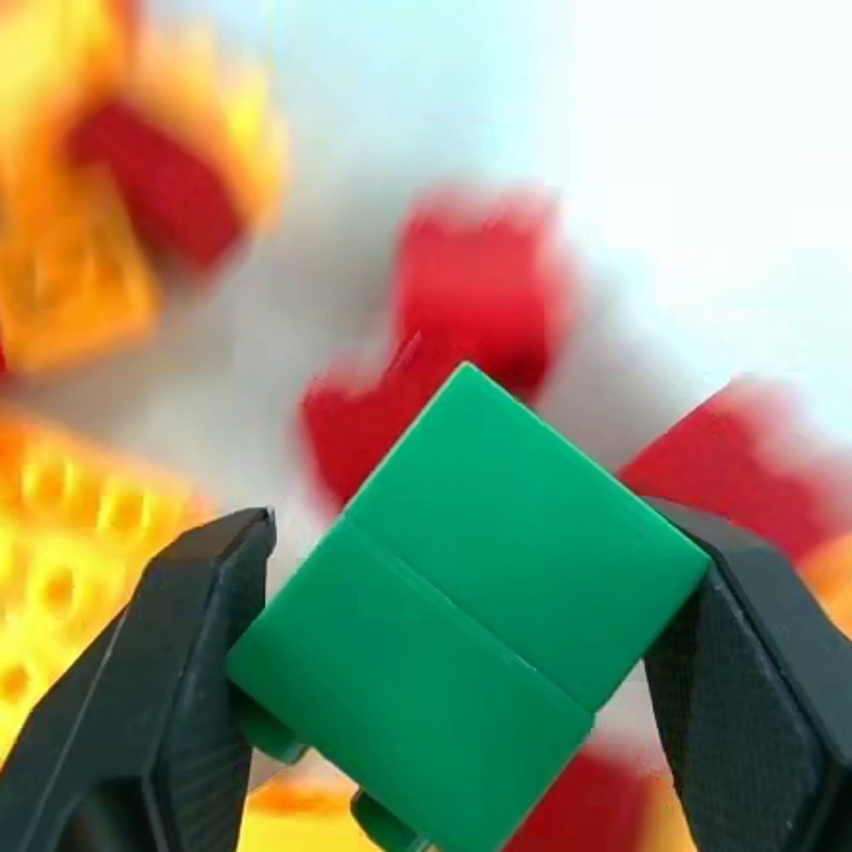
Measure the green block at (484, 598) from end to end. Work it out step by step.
Actual span: about 4.0 cm
Edges: (347, 773), (592, 464)
Span in the image = sqrt((592 - 347)^2 + (773 - 464)^2) = 394 px
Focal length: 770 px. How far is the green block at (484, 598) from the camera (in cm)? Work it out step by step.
Distance from the camera = focal length * actual span / span in the image = 770 * 4.0 / 394 = 7.8 cm
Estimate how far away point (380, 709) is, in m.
0.076
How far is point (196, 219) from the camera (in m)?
0.144
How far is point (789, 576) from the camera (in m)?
0.076
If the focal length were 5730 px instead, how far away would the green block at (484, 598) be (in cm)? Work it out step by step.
Distance from the camera = focal length * actual span / span in the image = 5730 * 4.0 / 394 = 58.2 cm
